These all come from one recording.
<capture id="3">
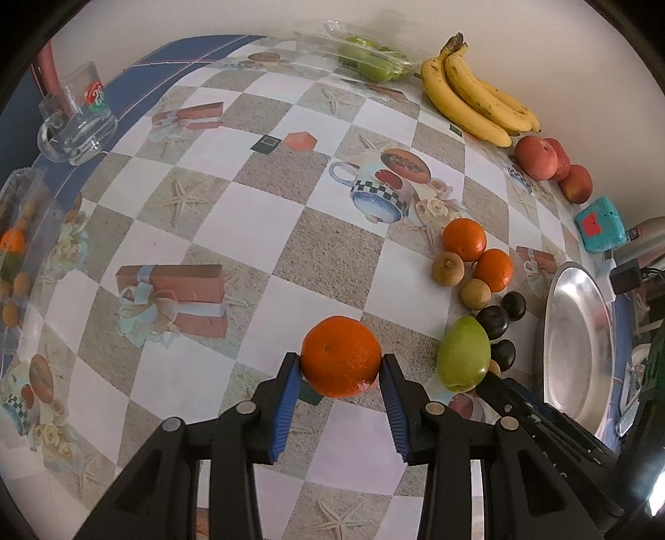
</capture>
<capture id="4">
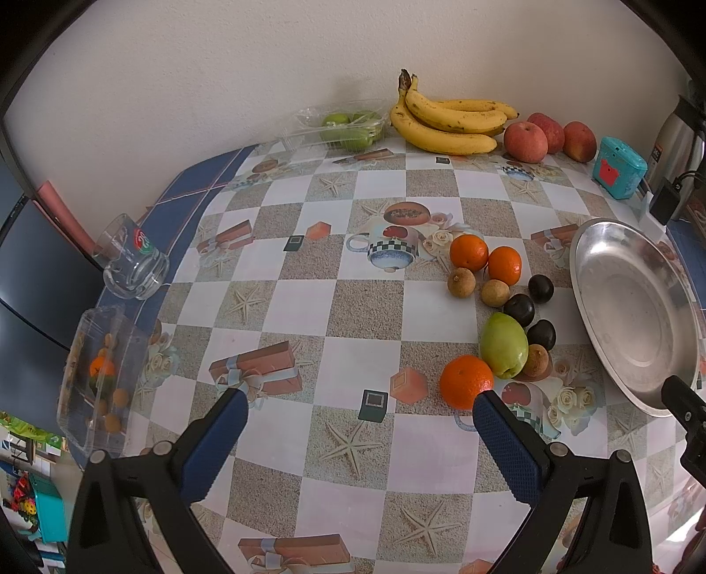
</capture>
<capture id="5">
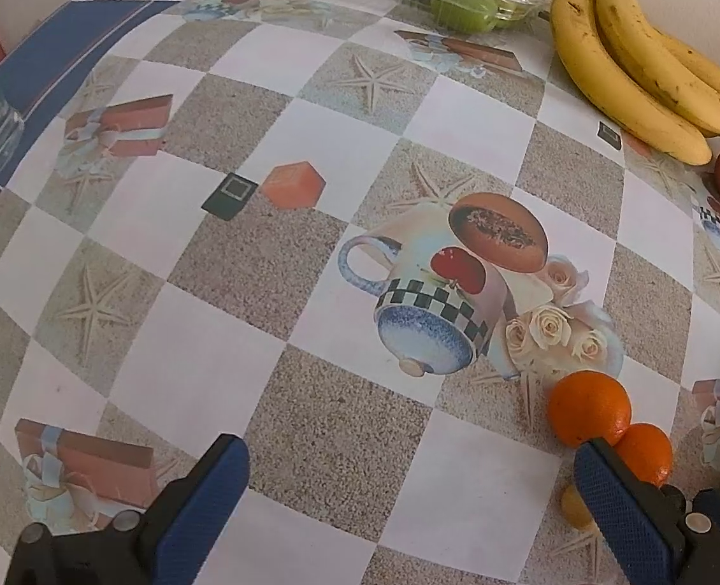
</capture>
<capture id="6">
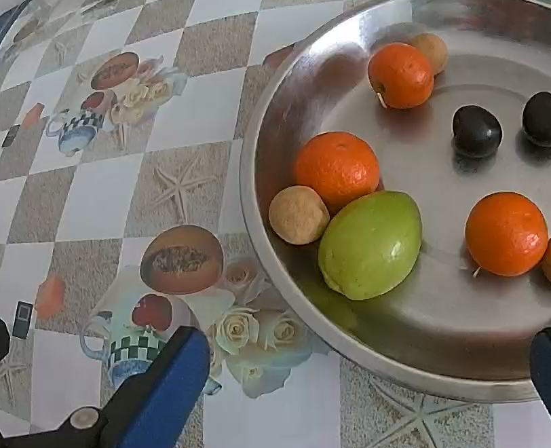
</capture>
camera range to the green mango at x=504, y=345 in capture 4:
0.172 meters.
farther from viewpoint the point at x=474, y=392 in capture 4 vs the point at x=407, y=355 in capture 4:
The point at x=407, y=355 in capture 4.
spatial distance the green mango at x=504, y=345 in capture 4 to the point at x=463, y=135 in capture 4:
0.319 meters.
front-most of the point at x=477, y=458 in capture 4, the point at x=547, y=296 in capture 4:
The point at x=477, y=458 in capture 4.
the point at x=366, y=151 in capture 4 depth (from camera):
0.377 meters.
